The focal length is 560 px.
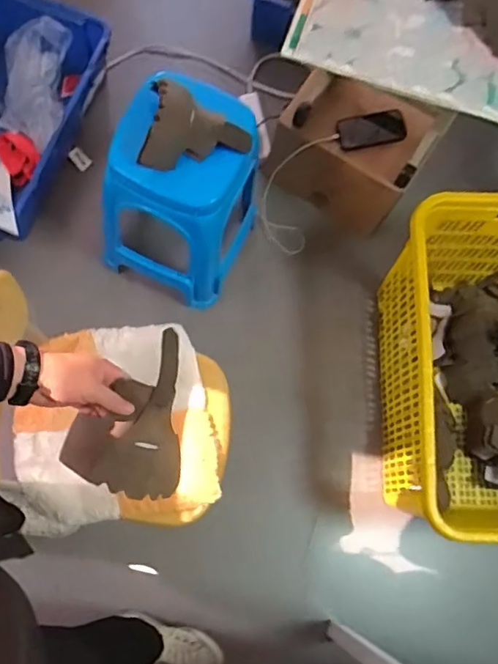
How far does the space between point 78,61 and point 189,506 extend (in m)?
1.653

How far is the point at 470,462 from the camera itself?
5.454 ft

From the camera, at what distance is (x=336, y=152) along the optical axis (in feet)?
5.664

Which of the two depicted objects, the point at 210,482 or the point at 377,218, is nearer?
the point at 210,482

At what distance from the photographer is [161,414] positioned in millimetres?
669

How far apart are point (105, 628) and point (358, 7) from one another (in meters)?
1.413

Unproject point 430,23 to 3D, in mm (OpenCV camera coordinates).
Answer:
(349, -604, 1304)

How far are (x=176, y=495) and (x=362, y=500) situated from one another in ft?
2.317

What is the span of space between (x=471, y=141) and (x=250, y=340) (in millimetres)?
857

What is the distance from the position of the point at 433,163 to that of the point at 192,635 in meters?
1.547

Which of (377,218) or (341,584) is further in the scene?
(377,218)

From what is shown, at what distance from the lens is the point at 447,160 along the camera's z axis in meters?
1.896

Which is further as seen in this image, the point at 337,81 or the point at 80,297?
the point at 80,297

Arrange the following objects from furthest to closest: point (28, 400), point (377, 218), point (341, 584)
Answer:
1. point (377, 218)
2. point (341, 584)
3. point (28, 400)

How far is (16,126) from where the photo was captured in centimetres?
190.2

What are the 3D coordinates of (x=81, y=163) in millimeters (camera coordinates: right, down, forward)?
(-593, -566, 1966)

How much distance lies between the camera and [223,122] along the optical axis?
4.319 ft

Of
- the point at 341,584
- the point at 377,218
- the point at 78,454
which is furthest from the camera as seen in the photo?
the point at 377,218

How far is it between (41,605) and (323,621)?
759 millimetres

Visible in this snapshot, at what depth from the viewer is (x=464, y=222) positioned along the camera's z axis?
1.535 m

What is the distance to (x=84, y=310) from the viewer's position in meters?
1.847

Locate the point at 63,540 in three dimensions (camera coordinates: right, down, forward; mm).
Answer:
(-504, 567, 1383)

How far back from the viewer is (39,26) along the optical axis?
199.9cm
